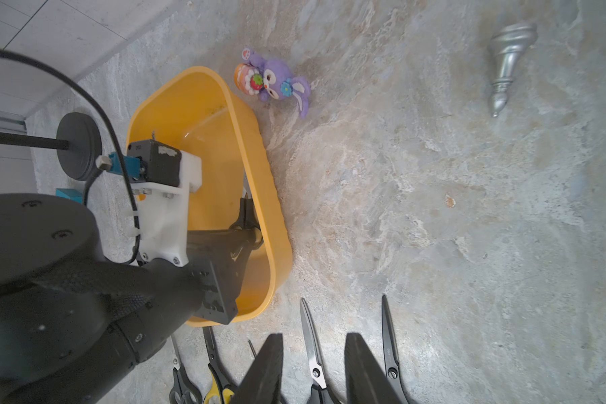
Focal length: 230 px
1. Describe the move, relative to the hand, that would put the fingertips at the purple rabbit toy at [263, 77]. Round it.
6 centimetres to the left, 10 centimetres up, 21 centimetres forward
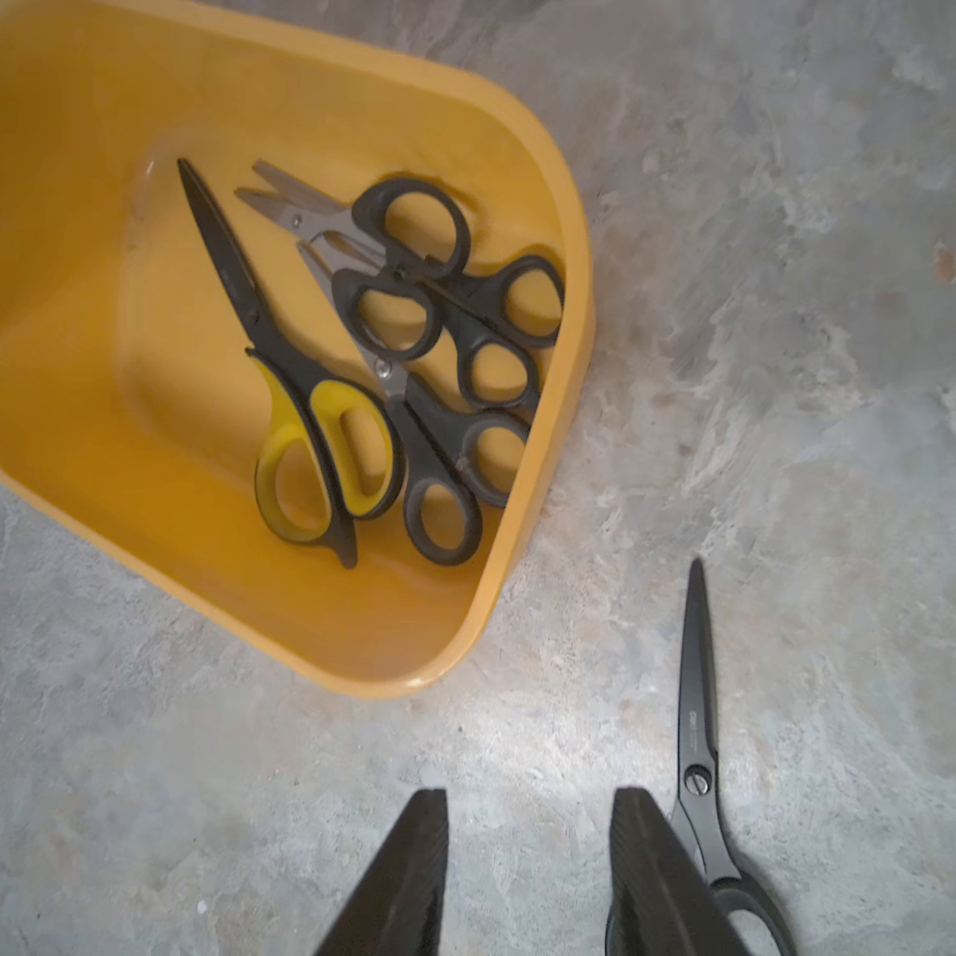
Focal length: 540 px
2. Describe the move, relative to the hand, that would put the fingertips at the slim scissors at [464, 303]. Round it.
3 centimetres to the left, 6 centimetres up, 15 centimetres forward
